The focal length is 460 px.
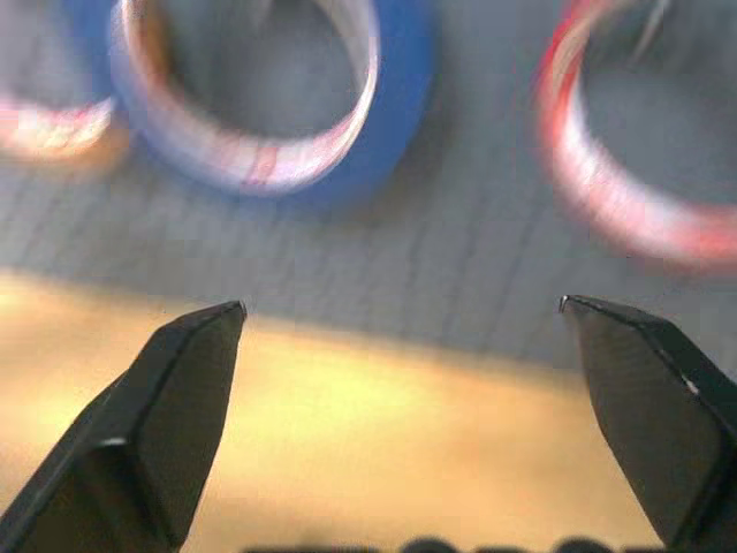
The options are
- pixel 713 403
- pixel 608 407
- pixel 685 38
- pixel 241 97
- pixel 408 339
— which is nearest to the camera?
pixel 713 403

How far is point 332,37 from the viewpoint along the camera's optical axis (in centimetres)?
15.6

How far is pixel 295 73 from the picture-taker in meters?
0.17

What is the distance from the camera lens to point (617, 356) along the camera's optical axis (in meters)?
0.08

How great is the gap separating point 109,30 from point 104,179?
0.299 feet

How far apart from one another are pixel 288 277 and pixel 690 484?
215 millimetres

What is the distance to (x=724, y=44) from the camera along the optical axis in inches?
5.49

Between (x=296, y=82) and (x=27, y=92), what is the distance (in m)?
0.12

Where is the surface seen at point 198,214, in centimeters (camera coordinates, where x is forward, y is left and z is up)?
(23.3, 8.4, 3.2)

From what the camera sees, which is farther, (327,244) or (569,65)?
(327,244)

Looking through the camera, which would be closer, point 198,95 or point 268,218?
point 198,95

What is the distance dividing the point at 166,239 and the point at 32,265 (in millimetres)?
114

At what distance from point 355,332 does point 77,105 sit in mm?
187

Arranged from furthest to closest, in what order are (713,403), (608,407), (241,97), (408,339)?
(408,339) → (241,97) → (608,407) → (713,403)

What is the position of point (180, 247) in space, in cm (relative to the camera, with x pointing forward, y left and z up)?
(25.4, 10.2, 1.6)

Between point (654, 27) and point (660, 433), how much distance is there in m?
0.13

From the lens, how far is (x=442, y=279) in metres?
0.24

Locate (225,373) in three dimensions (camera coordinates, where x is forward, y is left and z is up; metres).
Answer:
(0.091, 0.028, -0.020)

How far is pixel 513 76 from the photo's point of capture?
158 millimetres

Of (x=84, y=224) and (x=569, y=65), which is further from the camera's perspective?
(x=84, y=224)

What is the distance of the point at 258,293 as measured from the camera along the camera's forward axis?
0.27m

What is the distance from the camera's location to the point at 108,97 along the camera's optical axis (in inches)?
6.80

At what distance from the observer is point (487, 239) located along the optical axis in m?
0.21
